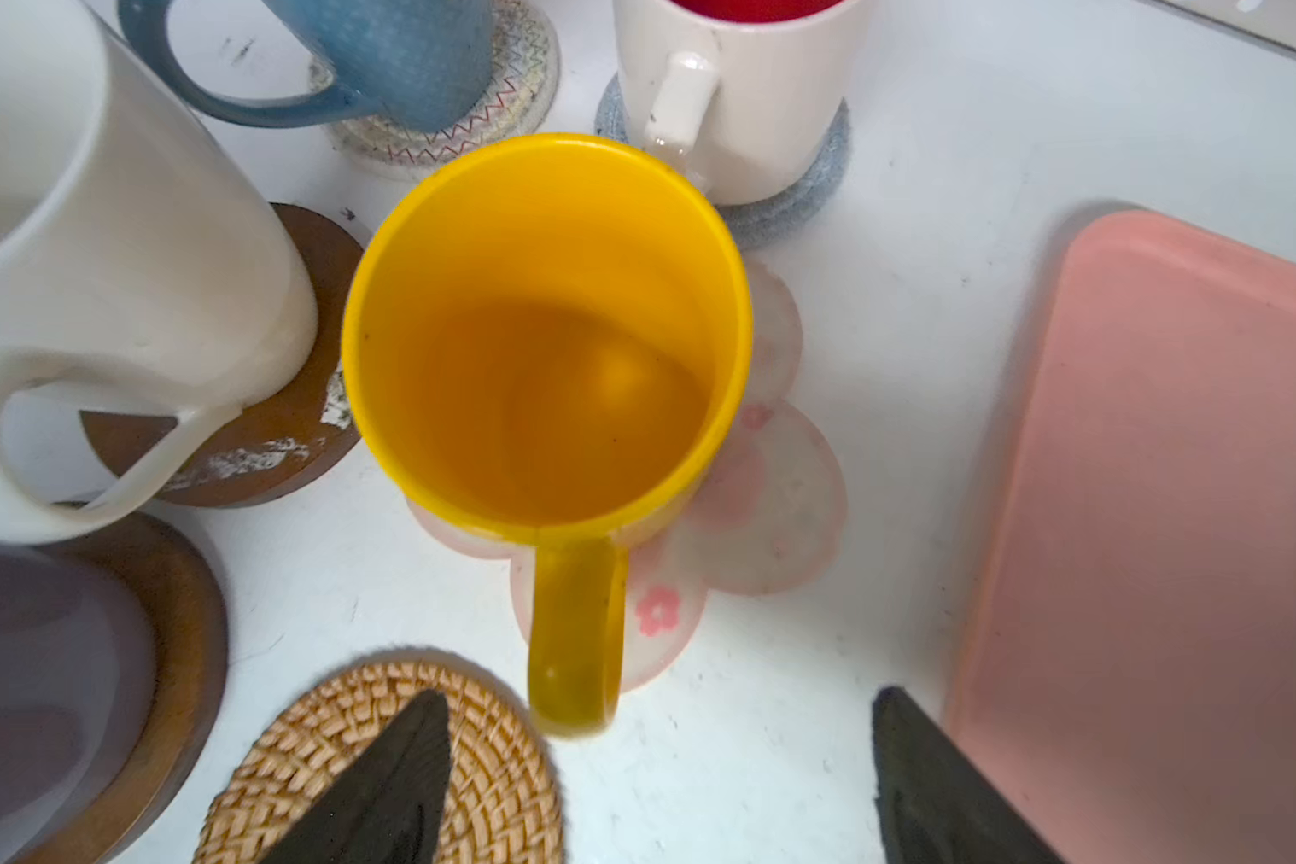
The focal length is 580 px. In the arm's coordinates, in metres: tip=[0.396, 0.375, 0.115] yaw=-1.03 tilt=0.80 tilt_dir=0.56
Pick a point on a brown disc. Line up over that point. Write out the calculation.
Brown disc: at (286, 441)
Spot straight below the gripper: (664, 657)
Offset right in the image ≈ -0.128 m
Offset up in the image ≈ 0.066 m
Image right, in the arm's axes = (cos(yaw), sin(yaw)) = (cos(-1.03), sin(-1.03)) = (0.515, -0.857)
Image up, in the arm's axes = (-sin(yaw), cos(yaw)) = (0.857, 0.515)
Move = offset right × image right + offset up × image up = -0.128 × (0.515, -0.857) + 0.066 × (0.857, 0.515) = (-0.009, 0.144) m
Target = tip + move = (0.396, 0.375) + (-0.009, 0.144) = (0.387, 0.519) m
Distance to move = √((-0.009)² + 0.144²) = 0.144 m
Already lined up (within 0.02 m)? 0.144 ≥ 0.02, so no
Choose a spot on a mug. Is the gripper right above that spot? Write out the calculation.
Mug: at (70, 256)
Spot straight below the gripper: (664, 657)
Offset right in the image ≈ -0.112 m
Offset up in the image ≈ 0.077 m
Image right, in the arm's axes = (cos(yaw), sin(yaw)) = (cos(-1.03), sin(-1.03)) = (0.515, -0.857)
Image up, in the arm's axes = (-sin(yaw), cos(yaw)) = (0.857, 0.515)
Move = offset right × image right + offset up × image up = -0.112 × (0.515, -0.857) + 0.077 × (0.857, 0.515) = (0.008, 0.136) m
Target = tip + move = (0.396, 0.375) + (0.008, 0.136) = (0.404, 0.511) m
Distance to move = √(0.008² + 0.136²) = 0.136 m
Lined up (within 0.02 m)? 0.136 ≥ 0.02, so no
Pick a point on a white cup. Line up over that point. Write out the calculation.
White cup: at (730, 92)
Spot straight below the gripper: (664, 657)
Offset right in the image ≈ 0.022 m
Offset up in the image ≈ 0.149 m
Image right, in the arm's axes = (cos(yaw), sin(yaw)) = (cos(-1.03), sin(-1.03)) = (0.515, -0.857)
Image up, in the arm's axes = (-sin(yaw), cos(yaw)) = (0.857, 0.515)
Move = offset right × image right + offset up × image up = 0.022 × (0.515, -0.857) + 0.149 × (0.857, 0.515) = (0.139, 0.058) m
Target = tip + move = (0.396, 0.375) + (0.139, 0.058) = (0.535, 0.433) m
Distance to move = √(0.139² + 0.058²) = 0.151 m
Already lined up (within 0.02 m)? 0.151 ≥ 0.02, so no
